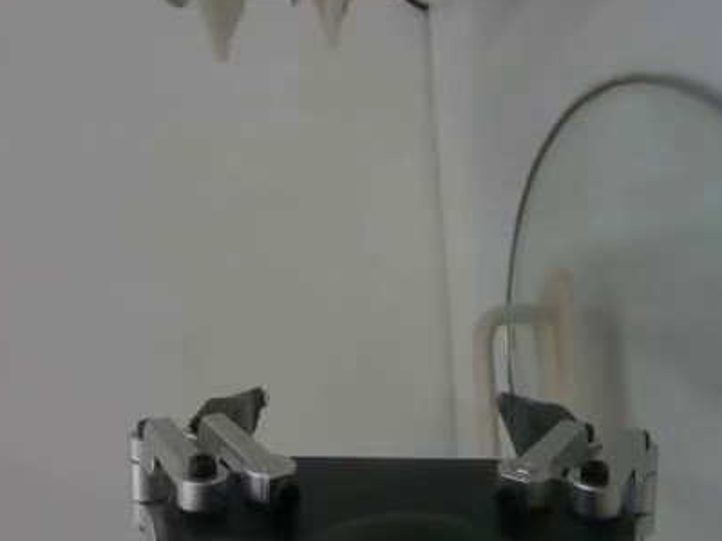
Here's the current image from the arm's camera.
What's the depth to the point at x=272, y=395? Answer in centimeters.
That's 61.9 cm.
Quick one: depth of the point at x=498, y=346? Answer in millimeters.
Approximately 454 mm.
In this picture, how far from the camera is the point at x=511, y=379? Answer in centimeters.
The depth is 42.9 cm.
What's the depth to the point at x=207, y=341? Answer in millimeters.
Depth: 619 mm.
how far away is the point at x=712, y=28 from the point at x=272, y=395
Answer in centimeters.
Around 51.0 cm.
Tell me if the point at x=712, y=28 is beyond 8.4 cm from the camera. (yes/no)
yes
